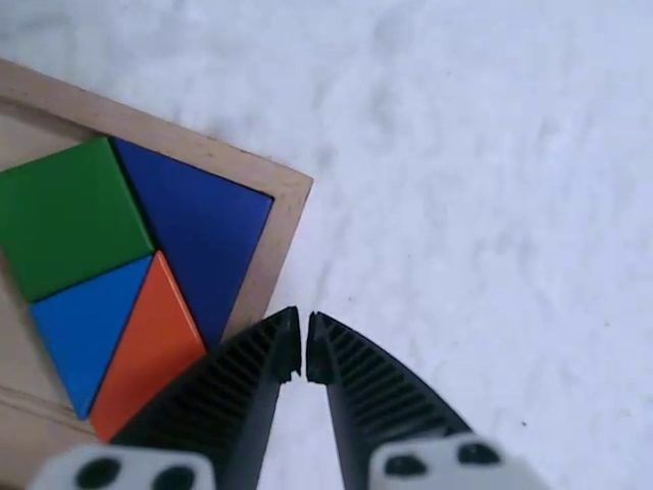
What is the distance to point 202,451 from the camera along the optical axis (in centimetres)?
7.7

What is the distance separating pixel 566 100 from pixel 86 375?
0.569 ft

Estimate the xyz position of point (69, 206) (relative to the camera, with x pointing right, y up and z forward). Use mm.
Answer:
(-74, 11, 128)

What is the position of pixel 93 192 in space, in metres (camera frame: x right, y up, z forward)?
(-0.068, 0.015, 0.129)

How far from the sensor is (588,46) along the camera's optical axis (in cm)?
16.0

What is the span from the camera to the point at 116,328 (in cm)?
12.7

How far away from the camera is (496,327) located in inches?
6.06

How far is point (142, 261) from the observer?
128 millimetres

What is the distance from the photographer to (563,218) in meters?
0.16

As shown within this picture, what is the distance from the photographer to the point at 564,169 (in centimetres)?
15.8

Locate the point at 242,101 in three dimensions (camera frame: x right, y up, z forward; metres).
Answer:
(-0.029, 0.045, 0.144)

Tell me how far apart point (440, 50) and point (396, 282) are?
7.8 cm

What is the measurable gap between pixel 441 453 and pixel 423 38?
12.9 cm

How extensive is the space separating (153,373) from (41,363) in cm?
3.5

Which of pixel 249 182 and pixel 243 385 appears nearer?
pixel 243 385

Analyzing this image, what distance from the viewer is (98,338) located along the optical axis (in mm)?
127

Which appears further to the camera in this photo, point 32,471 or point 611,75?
point 611,75

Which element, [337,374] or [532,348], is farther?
[532,348]

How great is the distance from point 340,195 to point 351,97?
0.105 feet

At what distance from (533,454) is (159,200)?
14.5cm

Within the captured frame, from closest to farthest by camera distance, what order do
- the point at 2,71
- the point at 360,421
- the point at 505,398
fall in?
1. the point at 360,421
2. the point at 2,71
3. the point at 505,398

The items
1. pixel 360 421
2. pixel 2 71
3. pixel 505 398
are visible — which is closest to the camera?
pixel 360 421

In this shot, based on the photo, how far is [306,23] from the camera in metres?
0.15
